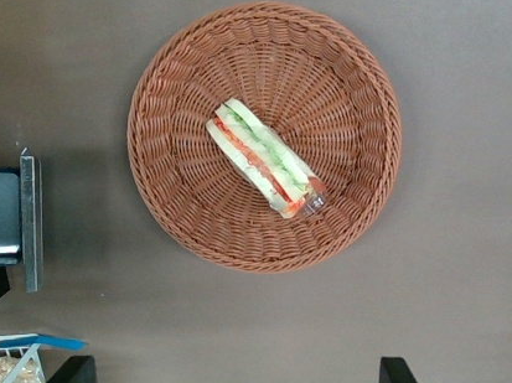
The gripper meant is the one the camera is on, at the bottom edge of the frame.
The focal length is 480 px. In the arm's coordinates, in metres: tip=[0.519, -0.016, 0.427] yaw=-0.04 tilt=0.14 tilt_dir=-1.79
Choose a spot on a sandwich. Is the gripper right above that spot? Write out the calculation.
Sandwich: at (264, 159)
Where the gripper would land: (270, 165)
Offset right in the image ≈ -0.006 m
Offset up in the image ≈ 0.006 m
Image right, in the arm's axes = (cos(yaw), sin(yaw)) = (cos(-0.04), sin(-0.04)) = (0.999, -0.040)
Image up, in the arm's axes = (-sin(yaw), cos(yaw)) = (0.040, 0.999)
Move = offset right * image right + offset up * image up = -0.006 * (0.999, -0.040) + 0.006 * (0.040, 0.999) = (-0.006, 0.006) m
Target = tip + move = (0.519, -0.016) + (-0.006, 0.006) = (0.513, -0.010) m
Length of the move = sqrt((-0.006)^2 + 0.006^2) = 0.008 m
Lined up (within 0.02 m)? 0.008 < 0.02, so yes
